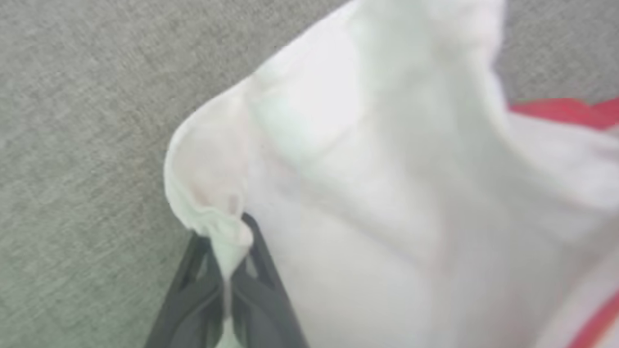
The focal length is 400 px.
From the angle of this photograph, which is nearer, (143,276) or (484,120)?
(143,276)

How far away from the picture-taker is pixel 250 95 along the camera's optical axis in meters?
0.116

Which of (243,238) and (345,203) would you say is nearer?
(243,238)

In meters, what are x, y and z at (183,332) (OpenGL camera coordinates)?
(-0.022, -0.028, -0.068)

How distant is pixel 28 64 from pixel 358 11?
0.100 m

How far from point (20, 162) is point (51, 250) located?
0.087 ft

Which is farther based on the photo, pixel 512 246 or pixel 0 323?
pixel 512 246

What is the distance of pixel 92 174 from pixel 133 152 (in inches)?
0.49

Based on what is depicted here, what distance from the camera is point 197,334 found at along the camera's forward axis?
2.71 inches

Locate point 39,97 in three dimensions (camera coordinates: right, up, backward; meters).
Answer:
(-0.076, 0.022, -0.104)

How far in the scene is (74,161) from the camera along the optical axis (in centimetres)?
10.1

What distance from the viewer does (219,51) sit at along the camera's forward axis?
117 millimetres

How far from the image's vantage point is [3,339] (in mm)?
87

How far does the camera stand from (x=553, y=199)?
4.60 inches

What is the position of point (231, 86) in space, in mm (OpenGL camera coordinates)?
(-23, 25, -115)

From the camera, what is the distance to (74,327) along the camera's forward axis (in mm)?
91

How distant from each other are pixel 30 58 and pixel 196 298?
8.9cm

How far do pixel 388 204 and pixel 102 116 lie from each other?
0.085 m

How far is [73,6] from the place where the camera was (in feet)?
0.371

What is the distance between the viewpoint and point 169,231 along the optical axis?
101 mm

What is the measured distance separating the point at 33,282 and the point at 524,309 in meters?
0.128
